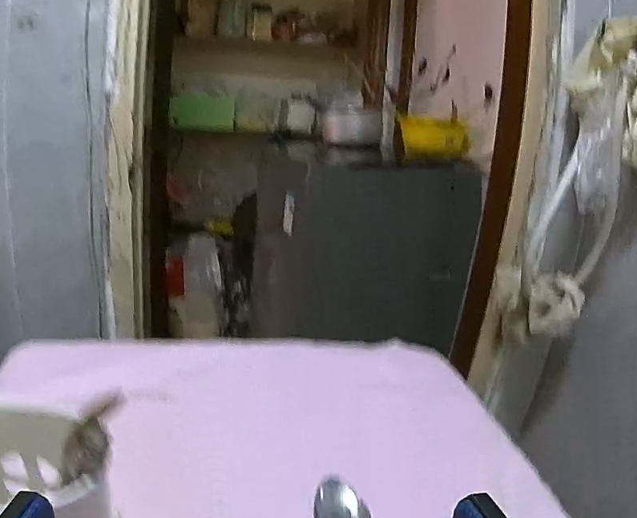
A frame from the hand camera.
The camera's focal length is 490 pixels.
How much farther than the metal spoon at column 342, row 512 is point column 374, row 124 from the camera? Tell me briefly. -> By about 3.9 feet.
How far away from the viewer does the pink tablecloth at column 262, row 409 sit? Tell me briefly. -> Roughly 1.3 feet.
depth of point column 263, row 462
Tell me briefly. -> That's 1.1 feet.
